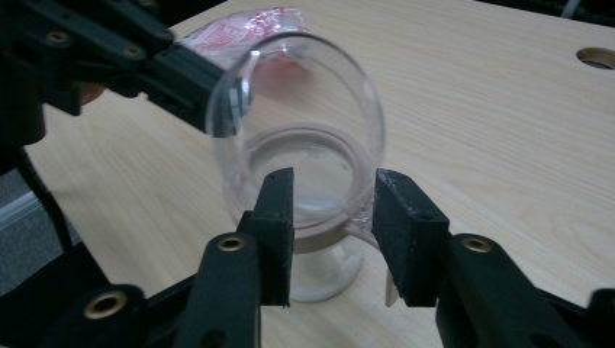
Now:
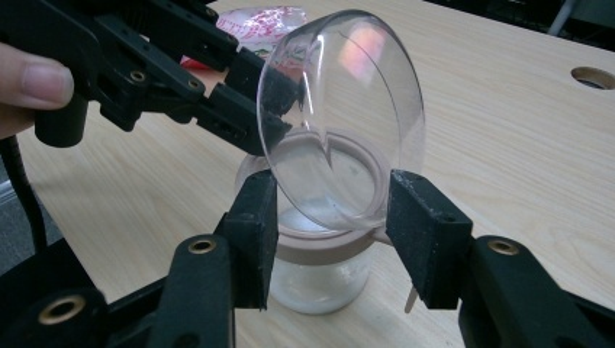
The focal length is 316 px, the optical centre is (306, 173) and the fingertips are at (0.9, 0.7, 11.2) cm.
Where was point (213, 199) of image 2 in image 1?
[218, 198]
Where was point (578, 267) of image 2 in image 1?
[577, 252]
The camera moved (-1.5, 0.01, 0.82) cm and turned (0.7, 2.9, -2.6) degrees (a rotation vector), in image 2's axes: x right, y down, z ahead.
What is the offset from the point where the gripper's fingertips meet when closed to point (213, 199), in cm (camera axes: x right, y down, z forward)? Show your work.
Match in image 1: (218, 198)
Lens distortion: small
Corrected for the turn = (218, 198) rotated by (-0.7, -2.9, 2.6) degrees = (199, 198)
Parallax in x = 199 - 213 = -14 px
Pixels from centre = 199 - 306 = -107 px
Depth = (focal length · move right - pixels from centre · move ahead) / parallax = (316 · (-1.5) - (-107) · 0.82) / (-14) = (-474 - (-87.74)) / (-14) = -386.26 / (-14) = 27.6 cm
Right of the camera = (x - centre x) · depth / focal length = (213 - 306) · 27.6 / 316 = -8.1 cm
Down from the camera = (y - centre y) · depth / focal length = (199 - 173) · 27.6 / 316 = 2.3 cm
Offset = (right, down, depth) - fingertips = (-8.1, 2.3, 27.6) - (0.9, 0.7, 11.2) = (-9.0, 1.6, 16.4) cm
Between the fingers? no
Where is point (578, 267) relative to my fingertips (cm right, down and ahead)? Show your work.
Match in image 1: (577, 252)
Lens distortion: small
Corrected for the turn = (577, 252) rotated by (-0.7, -2.9, 2.6) degrees = (547, 264)
Parallax in x = 547 - 578 = -31 px
Pixels from centre = 547 - 306 = 241 px
Depth = (focal length · move right - pixels from centre · move ahead) / parallax = (316 · (-1.5) - 241 · 0.82) / (-31) = (-474 - 197.62) / (-31) = -671.62 / (-31) = 21.7 cm
Right of the camera = (x - centre x) · depth / focal length = (578 - 306) · 21.7 / 316 = 18.7 cm
Down from the camera = (y - centre y) · depth / focal length = (267 - 173) · 21.7 / 316 = 6.5 cm
Offset = (right, down, depth) - fingertips = (18.7, 6.5, 21.7) - (0.9, 0.7, 11.2) = (17.8, 5.8, 10.5) cm
Between the fingers? no
